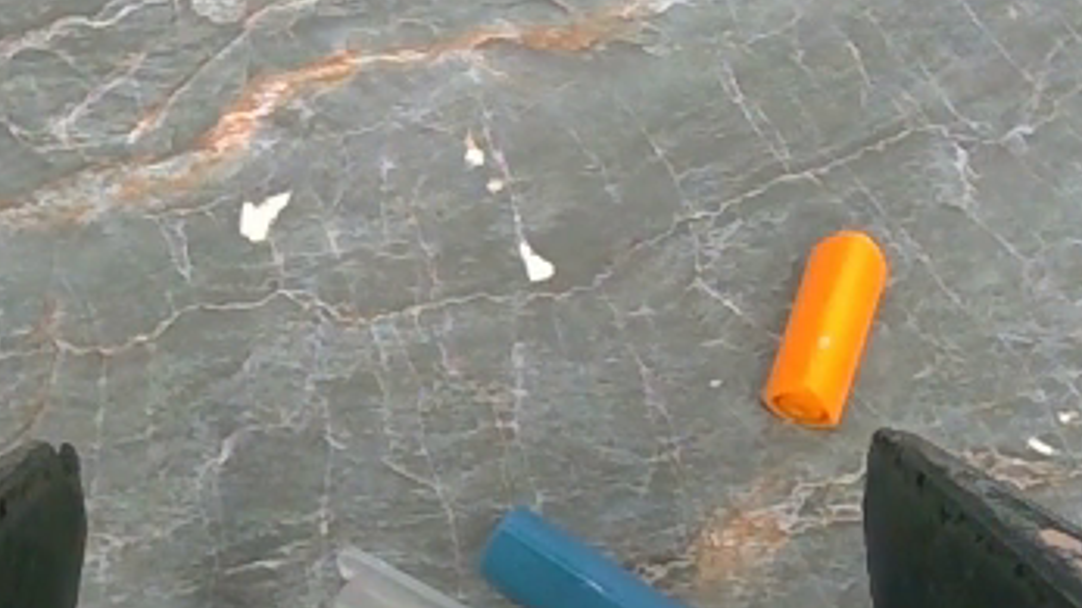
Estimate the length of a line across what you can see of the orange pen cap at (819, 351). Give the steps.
Physical size ≈ 3.3 cm
Edges: (796, 423), (860, 231)
Size in the image = √((860 − 796)² + (423 − 231)²) = 202 px
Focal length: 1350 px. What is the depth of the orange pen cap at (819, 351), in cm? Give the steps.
Distance = focal length × physical size ÷ size in the image = 1350 × 3.3 ÷ 202 = 22.1 cm
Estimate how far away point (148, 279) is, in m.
0.225
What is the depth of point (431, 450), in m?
0.210
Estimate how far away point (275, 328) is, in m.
0.220
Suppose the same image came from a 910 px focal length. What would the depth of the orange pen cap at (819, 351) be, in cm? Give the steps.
Distance = focal length × physical size ÷ size in the image = 910 × 3.3 ÷ 202 = 14.9 cm
